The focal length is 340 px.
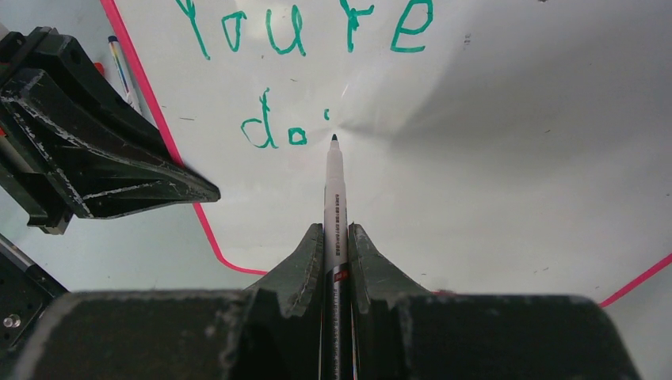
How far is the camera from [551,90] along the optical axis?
16.0cm

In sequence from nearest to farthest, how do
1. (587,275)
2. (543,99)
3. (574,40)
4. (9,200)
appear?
(574,40) < (543,99) < (587,275) < (9,200)

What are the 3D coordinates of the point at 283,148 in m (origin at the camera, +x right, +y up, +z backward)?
(-0.034, 0.026, -0.209)

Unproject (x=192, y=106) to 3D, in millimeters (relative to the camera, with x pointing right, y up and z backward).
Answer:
(-83, 48, -193)

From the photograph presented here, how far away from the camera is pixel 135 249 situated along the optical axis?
35.9 cm

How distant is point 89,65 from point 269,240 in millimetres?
170

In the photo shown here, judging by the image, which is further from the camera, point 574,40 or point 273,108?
point 273,108

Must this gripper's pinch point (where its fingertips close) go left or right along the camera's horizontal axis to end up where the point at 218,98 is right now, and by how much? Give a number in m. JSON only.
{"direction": "left", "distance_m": 0.066}

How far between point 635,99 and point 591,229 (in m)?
0.103

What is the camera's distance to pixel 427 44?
15.1 centimetres

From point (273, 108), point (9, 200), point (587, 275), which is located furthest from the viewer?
point (9, 200)

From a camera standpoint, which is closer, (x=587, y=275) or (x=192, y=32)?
(x=192, y=32)

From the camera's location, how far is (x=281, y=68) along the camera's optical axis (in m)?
0.168

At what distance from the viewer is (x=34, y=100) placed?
15.9cm

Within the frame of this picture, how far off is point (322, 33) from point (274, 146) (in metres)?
0.077

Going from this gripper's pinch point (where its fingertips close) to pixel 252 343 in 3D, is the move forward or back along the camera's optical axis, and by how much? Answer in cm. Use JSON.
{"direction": "back", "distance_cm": 10.9}

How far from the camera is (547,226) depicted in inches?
9.11

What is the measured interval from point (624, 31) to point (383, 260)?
5.49 inches

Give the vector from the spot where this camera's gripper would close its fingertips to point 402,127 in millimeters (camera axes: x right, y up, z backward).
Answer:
(36, 52, -36)

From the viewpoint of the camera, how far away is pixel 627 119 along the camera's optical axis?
0.543 ft

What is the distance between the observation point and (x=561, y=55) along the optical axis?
0.485ft

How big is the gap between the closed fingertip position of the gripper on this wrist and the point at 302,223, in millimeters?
119

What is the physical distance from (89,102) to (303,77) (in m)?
0.129

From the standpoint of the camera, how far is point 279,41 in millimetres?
159

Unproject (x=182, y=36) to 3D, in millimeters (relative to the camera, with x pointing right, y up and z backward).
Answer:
(-75, 74, -162)

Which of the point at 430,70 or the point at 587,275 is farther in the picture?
the point at 587,275

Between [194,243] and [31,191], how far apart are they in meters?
0.174
